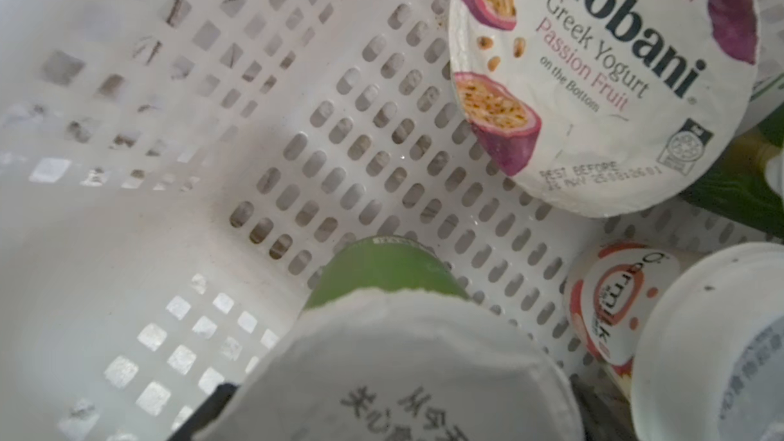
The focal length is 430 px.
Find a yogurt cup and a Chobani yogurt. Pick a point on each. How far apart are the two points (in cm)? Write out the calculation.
Yogurt cup: at (390, 432), depth: about 7.0 cm
Chobani yogurt: at (604, 35), depth: about 12.1 cm
Gap across the image: about 9.4 cm
Depth gap = 12.1 - 7.0 = 5.1 cm
Straight-line distance = sqrt(gap across the image^2 + depth gap^2) = sqrt(9.4^2 + 5.1^2) = 10.7 cm
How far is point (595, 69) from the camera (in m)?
0.122
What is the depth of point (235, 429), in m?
0.068
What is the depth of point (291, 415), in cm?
6.9
